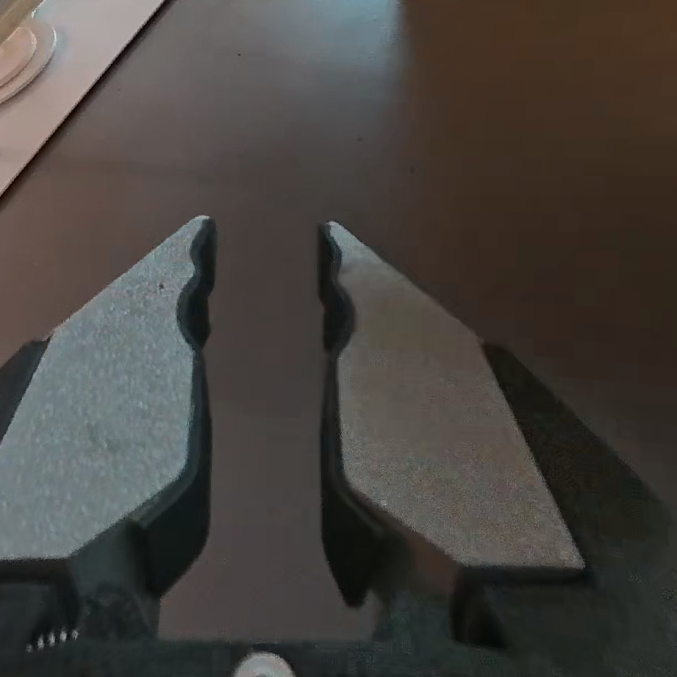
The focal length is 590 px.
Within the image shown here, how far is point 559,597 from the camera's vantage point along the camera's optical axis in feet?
0.220

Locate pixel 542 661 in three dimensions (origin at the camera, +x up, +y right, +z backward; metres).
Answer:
(-0.030, 0.018, -0.062)

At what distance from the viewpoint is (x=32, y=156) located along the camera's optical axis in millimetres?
276

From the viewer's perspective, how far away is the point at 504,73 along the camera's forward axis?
23.4cm

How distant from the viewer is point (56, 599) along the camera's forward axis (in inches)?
2.44

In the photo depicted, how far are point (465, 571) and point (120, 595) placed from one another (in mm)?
36

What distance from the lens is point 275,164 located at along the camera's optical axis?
0.784 feet

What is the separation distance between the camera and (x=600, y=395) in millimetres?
172

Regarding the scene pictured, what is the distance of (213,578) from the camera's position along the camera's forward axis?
17.0cm

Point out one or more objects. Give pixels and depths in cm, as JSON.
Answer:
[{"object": "dark table", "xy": [557, 184], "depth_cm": 20.5}]

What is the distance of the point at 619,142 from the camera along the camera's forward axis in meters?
0.208

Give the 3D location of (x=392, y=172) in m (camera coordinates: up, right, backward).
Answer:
(0.065, 0.019, -0.224)
